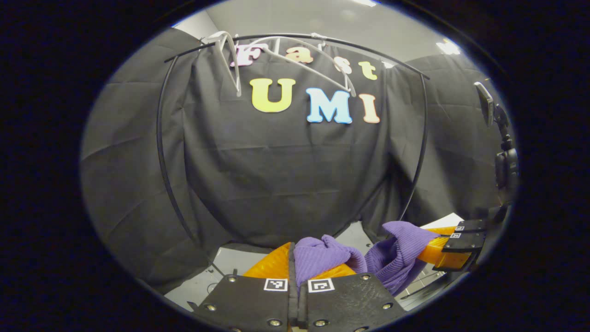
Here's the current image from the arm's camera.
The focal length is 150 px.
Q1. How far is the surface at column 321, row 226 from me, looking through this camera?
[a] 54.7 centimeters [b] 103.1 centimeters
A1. b

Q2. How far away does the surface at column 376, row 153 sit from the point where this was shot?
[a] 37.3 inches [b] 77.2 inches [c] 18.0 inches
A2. a

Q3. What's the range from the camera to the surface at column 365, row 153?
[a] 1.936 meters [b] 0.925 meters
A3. b

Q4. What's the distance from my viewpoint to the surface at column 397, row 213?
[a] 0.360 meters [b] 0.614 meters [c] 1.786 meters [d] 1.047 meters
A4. d

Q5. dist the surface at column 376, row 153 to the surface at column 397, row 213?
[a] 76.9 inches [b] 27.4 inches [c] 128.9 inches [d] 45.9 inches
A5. b

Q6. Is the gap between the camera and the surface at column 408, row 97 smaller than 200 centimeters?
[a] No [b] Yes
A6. b

